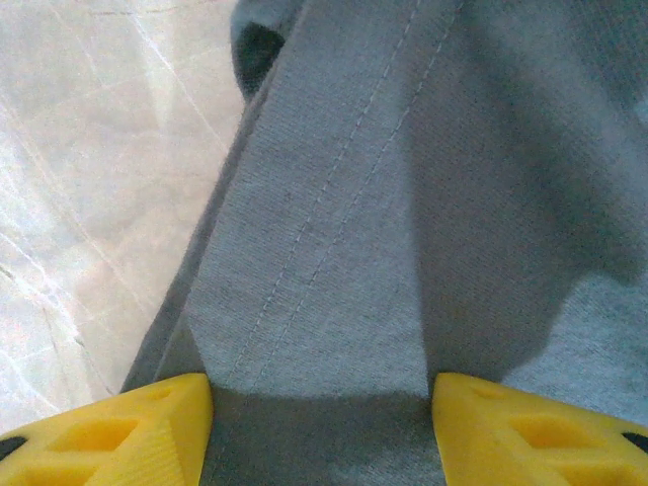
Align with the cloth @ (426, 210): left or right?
right
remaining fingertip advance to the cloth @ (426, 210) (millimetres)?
10
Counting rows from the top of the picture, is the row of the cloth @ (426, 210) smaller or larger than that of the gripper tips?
smaller
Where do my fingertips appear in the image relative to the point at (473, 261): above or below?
below
